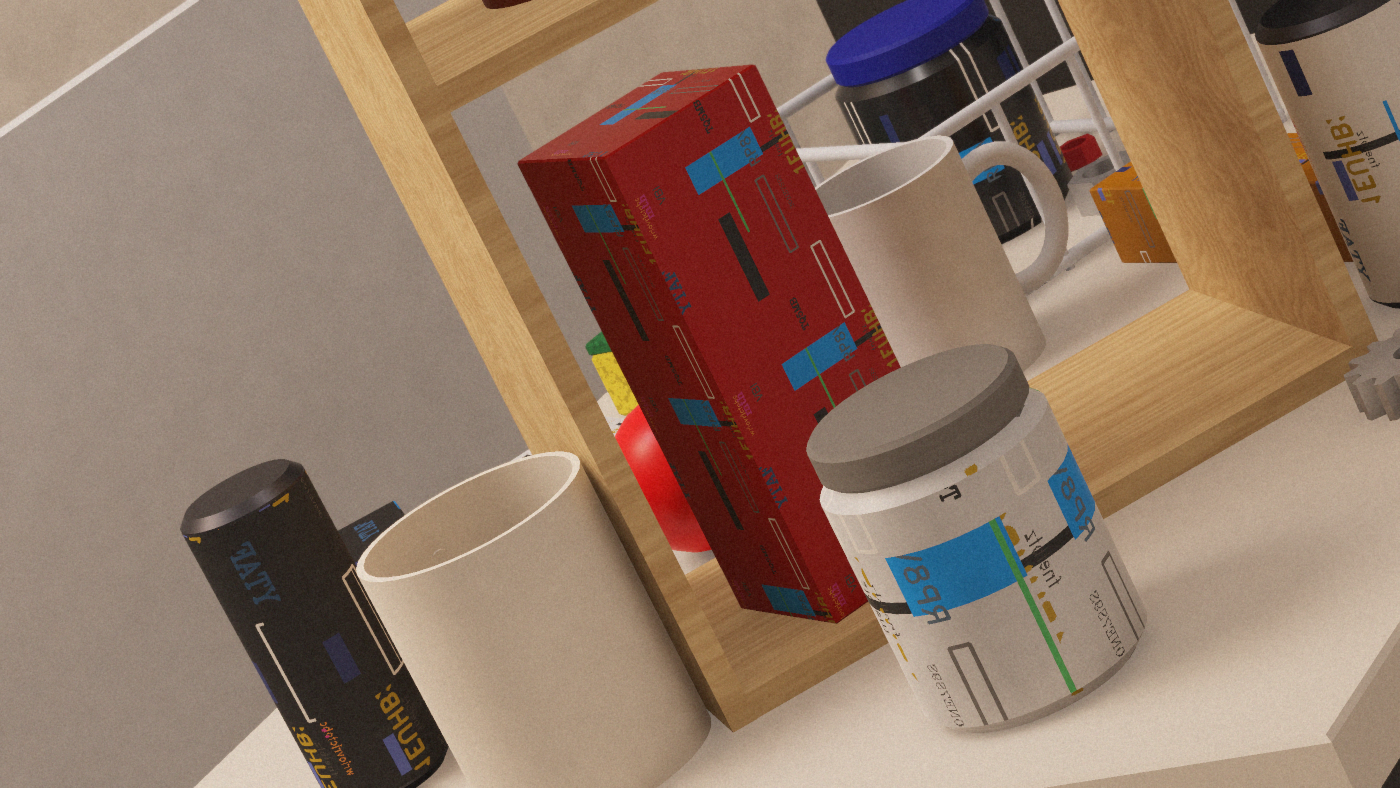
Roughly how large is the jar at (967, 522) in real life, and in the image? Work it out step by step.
Actual span ≈ 12.9 cm
Endpoints: (894, 371), (1059, 709)
Span in pixels = sqrt((1059 - 894)^2 + (709 - 371)^2) = 376 px
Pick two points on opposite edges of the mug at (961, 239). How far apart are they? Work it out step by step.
Actual span ≈ 11.2 cm
Endpoints: (914, 140), (1024, 370)
Span in pixels = sqrt((1024 - 914)^2 + (370 - 140)^2) = 255 px
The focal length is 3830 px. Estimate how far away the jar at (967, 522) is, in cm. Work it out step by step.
Depth = focal length * actual span / span in pixels = 3830 * 12.9 / 376 = 131.4 cm
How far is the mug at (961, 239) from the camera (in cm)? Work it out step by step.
Depth = focal length * actual span / span in pixels = 3830 * 11.2 / 255 = 168.2 cm
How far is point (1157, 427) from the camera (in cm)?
144.9
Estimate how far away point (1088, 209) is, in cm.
177.5
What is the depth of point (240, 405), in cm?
199.1
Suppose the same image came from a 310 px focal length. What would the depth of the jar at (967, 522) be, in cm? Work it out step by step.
Depth = focal length * actual span / span in pixels = 310 * 12.9 / 376 = 10.6 cm
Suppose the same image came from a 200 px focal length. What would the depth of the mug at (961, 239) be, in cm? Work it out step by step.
Depth = focal length * actual span / span in pixels = 200 * 11.2 / 255 = 8.8 cm
